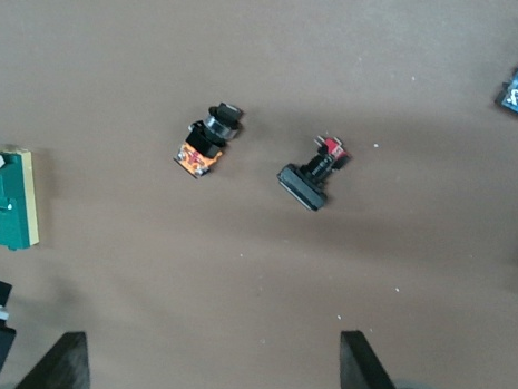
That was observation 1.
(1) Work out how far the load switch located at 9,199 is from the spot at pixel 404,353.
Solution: about 477 mm
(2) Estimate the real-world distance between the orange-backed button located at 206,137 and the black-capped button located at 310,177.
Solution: about 108 mm
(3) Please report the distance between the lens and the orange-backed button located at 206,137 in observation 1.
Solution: about 422 mm
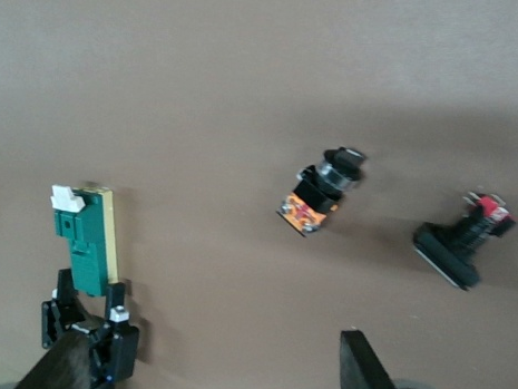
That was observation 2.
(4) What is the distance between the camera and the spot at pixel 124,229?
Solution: about 481 mm
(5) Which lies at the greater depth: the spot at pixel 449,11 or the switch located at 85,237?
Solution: the switch located at 85,237
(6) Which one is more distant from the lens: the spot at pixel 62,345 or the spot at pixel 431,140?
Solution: the spot at pixel 431,140
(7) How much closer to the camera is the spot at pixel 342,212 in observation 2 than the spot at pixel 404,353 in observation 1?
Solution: 80 mm
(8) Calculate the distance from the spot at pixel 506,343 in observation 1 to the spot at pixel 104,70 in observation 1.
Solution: about 494 mm
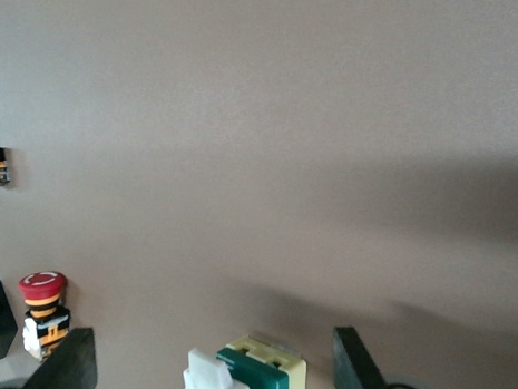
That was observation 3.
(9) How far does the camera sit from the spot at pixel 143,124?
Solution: about 301 mm
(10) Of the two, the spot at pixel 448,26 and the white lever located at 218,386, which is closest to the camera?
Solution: the spot at pixel 448,26
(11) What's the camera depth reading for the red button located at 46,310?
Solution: about 386 mm
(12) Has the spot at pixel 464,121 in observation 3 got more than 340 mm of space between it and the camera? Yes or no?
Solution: no
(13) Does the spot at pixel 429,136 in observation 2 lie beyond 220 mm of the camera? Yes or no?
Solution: yes
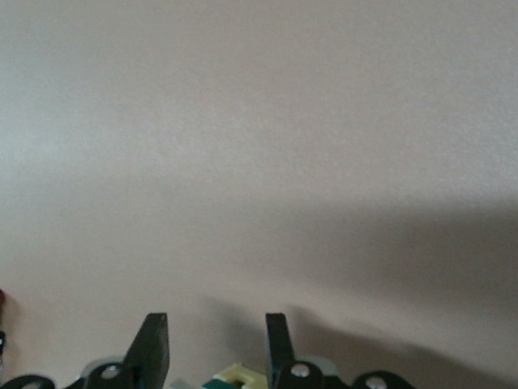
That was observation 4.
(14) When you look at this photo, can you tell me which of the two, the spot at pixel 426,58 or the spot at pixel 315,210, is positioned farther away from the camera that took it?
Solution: the spot at pixel 315,210
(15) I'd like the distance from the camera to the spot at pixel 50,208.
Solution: about 286 mm
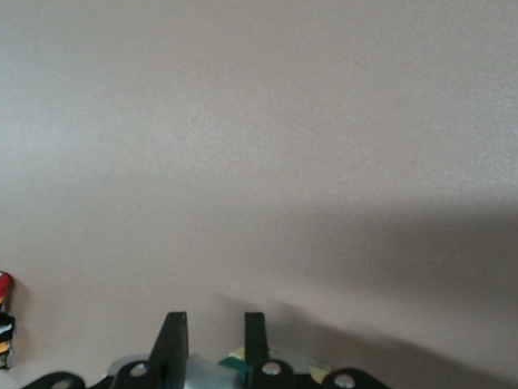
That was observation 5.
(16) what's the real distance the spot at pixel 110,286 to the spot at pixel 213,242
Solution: about 87 mm
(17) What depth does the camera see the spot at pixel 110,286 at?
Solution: about 256 mm
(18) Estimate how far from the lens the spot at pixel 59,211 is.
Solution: about 288 mm
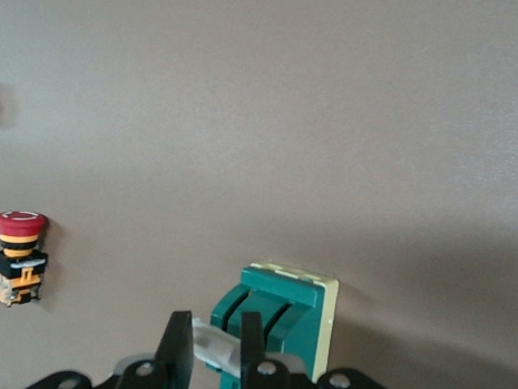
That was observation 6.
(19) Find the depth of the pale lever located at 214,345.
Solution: about 176 mm
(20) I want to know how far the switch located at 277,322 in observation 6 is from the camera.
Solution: about 190 mm
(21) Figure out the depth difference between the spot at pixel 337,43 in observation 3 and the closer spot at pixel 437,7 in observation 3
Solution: about 29 mm
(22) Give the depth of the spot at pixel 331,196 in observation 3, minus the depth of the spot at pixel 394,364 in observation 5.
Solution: 48 mm
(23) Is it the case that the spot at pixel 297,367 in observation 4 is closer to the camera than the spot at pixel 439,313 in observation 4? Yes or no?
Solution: yes
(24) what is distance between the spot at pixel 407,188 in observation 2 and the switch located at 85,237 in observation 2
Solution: about 322 mm
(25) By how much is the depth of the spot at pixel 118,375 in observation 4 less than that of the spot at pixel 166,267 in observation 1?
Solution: 391 mm
